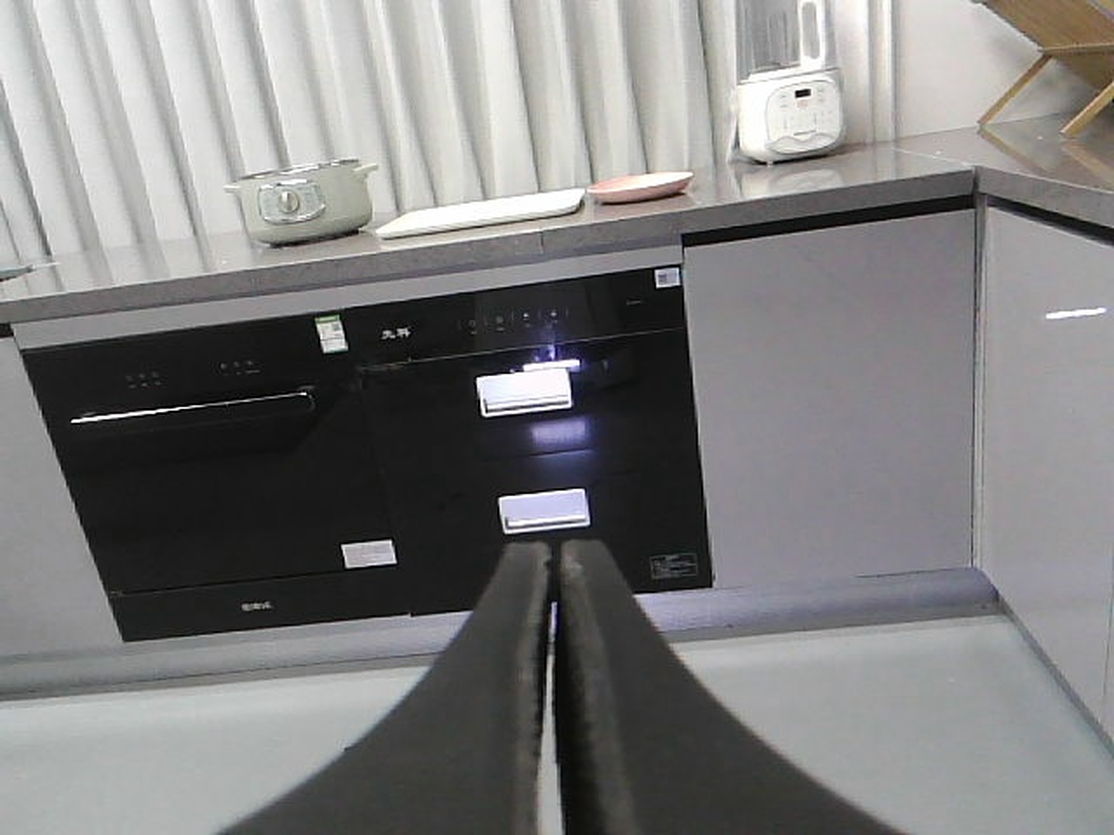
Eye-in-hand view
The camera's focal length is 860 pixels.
**Question:** Determine the 3D coordinates of the white blender in the camera frame, defined as x right, y down, z forward, and express them in m.
**Answer:** 0.461, -0.571, 1.716

